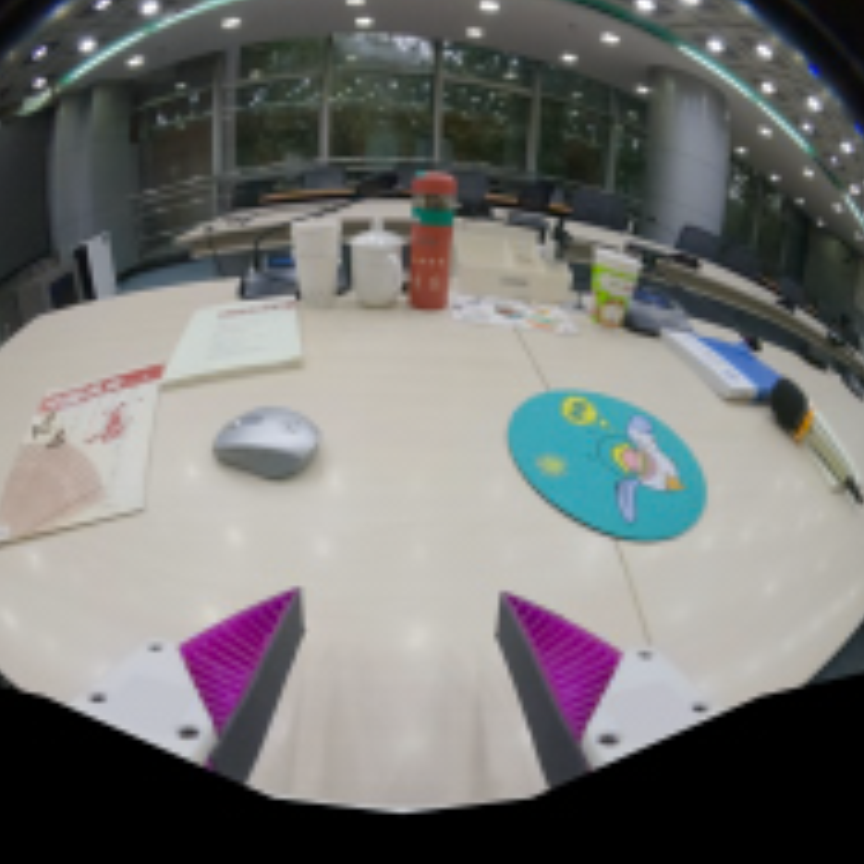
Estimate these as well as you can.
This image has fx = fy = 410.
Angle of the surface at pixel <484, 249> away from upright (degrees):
56
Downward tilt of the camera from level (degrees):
37
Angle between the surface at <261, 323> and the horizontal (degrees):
0
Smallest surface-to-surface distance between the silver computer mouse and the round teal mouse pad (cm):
17
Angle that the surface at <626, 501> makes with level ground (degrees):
0
